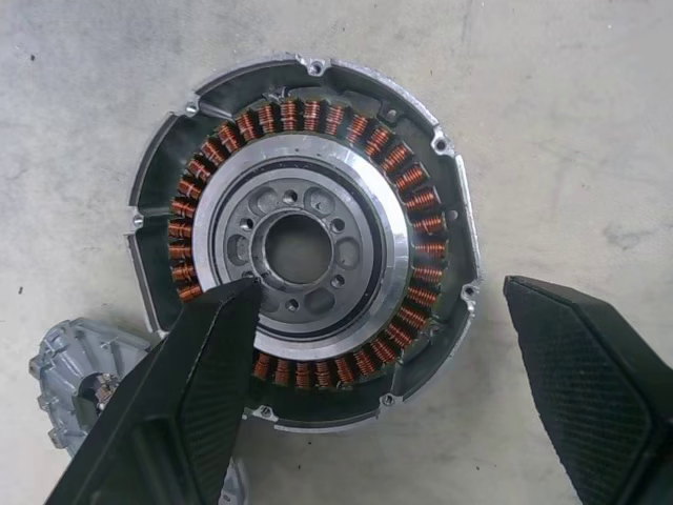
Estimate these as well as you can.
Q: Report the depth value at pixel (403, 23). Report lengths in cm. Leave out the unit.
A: 11.1
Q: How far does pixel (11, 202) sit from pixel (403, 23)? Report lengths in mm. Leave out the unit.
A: 153
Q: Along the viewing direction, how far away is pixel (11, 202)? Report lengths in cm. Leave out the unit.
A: 15.4
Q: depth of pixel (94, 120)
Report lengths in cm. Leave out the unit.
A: 13.9
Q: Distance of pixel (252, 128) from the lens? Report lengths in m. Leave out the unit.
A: 0.109
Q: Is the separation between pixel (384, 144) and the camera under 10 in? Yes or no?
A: Yes.
